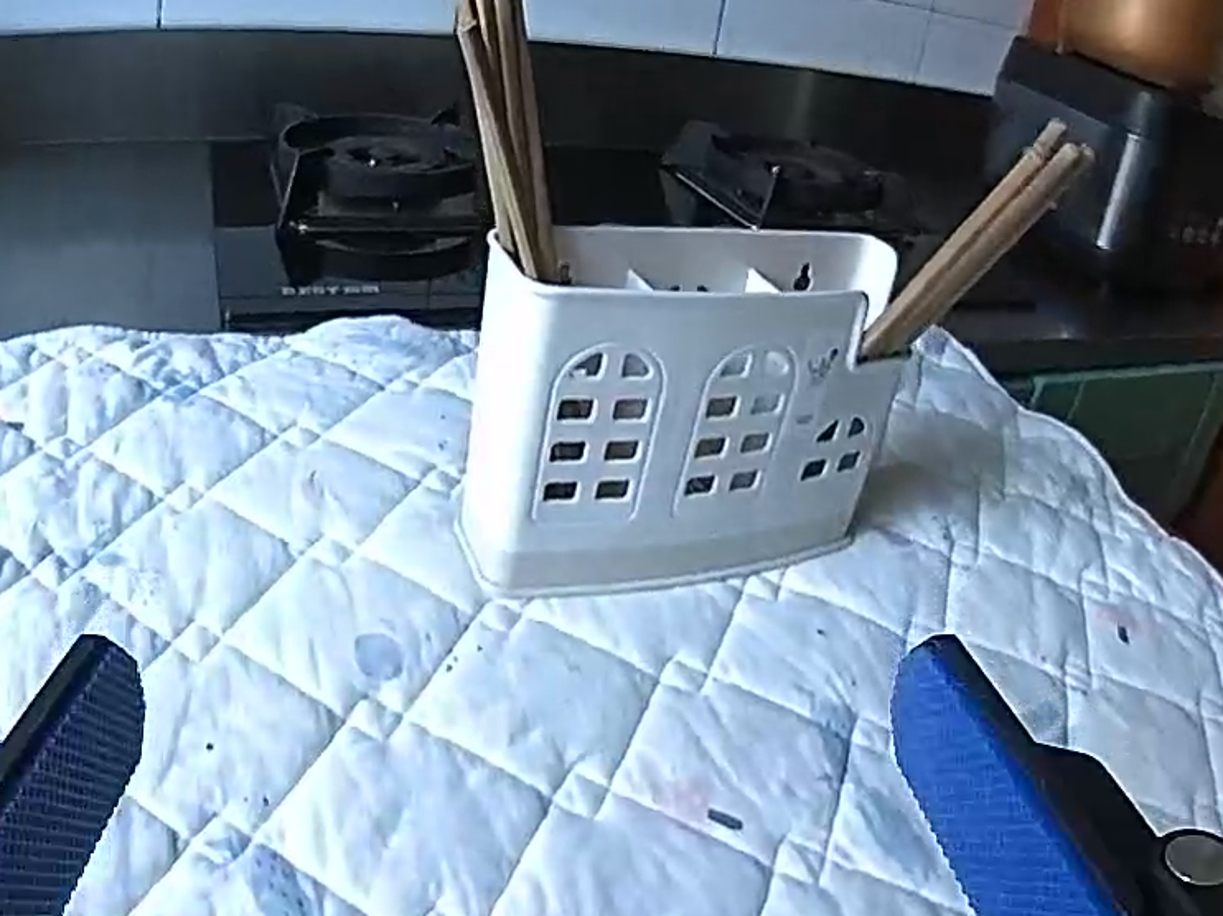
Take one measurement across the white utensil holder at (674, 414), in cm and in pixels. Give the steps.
Physical size ≈ 15.5 cm
Edges: (681, 229), (681, 580)
Apparent size = 580 - 229 = 351 px
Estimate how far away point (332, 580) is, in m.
0.420
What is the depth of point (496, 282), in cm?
38.3
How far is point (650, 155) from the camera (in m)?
1.177
